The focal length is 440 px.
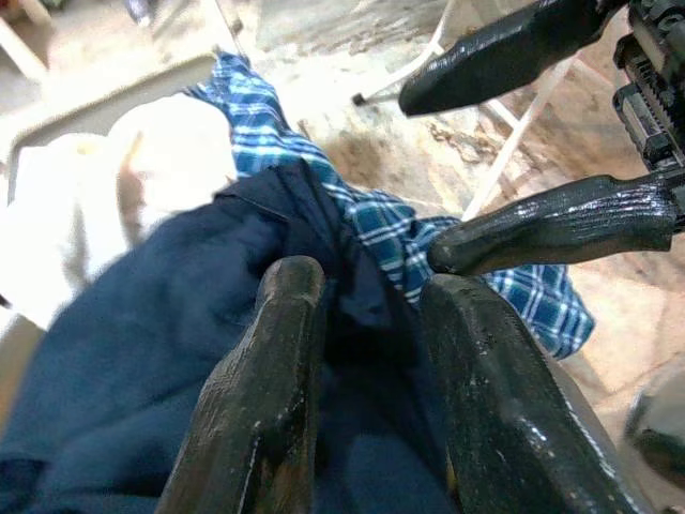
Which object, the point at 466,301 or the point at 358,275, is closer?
the point at 466,301

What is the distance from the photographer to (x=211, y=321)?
0.16 m

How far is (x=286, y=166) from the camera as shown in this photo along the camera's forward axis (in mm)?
204

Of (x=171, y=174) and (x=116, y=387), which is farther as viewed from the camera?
(x=171, y=174)

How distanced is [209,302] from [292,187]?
0.218 ft

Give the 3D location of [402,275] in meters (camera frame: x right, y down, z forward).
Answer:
(0.030, 0.009, 0.216)

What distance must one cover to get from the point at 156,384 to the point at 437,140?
100.8cm

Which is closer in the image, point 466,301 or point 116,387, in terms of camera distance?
point 466,301

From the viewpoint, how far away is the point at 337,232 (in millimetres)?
197

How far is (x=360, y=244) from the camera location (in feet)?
0.67

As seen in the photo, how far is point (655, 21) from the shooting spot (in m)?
0.13

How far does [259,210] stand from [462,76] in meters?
0.10

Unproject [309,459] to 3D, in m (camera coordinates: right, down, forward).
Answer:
(-0.005, 0.031, 0.065)

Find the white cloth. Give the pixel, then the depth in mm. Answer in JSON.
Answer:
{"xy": [96, 203], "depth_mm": 216}

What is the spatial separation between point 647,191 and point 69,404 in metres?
0.20

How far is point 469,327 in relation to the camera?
0.07 m

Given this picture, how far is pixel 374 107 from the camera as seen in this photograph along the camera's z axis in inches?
45.10

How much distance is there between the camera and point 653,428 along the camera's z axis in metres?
0.72
